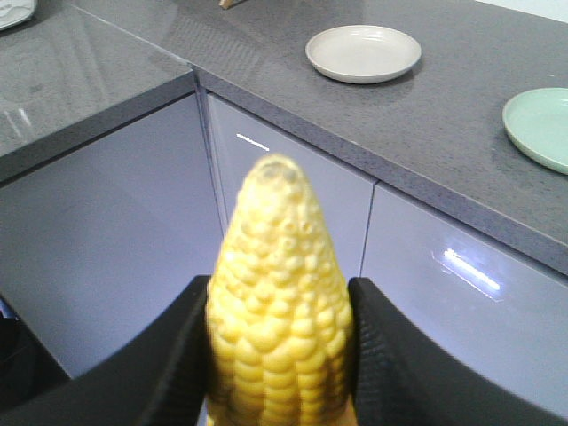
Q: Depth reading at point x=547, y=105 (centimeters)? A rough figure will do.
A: That's 66 cm.
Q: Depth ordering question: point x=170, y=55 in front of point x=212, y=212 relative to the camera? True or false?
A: true
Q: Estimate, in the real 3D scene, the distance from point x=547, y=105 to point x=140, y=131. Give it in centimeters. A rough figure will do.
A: I get 67 cm.
